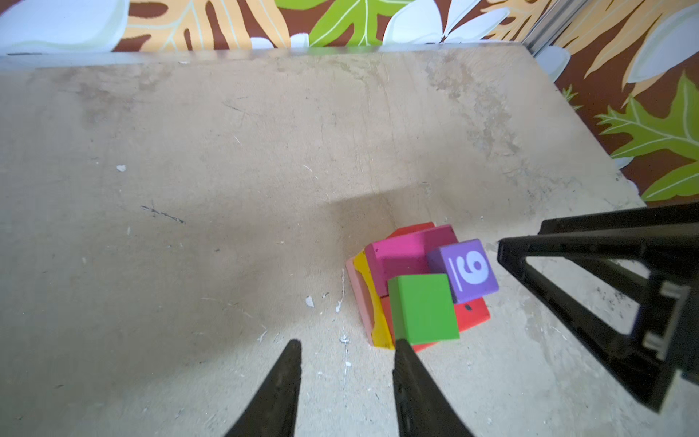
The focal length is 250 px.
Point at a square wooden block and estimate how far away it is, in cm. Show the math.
Position in the image: (421, 306)
Edges: (391, 313), (453, 304)
Span in the image = √((453 - 391)² + (313 - 304)²) = 63 px
Real span ≈ 3.2 cm
Distance = focal length · real span / span in the image = 250 · 3.2 / 63 = 12.7 cm
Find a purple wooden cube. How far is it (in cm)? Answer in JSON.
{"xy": [468, 272], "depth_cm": 13.6}
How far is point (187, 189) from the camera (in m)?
0.19
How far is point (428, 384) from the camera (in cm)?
7.1
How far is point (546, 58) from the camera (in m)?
0.47
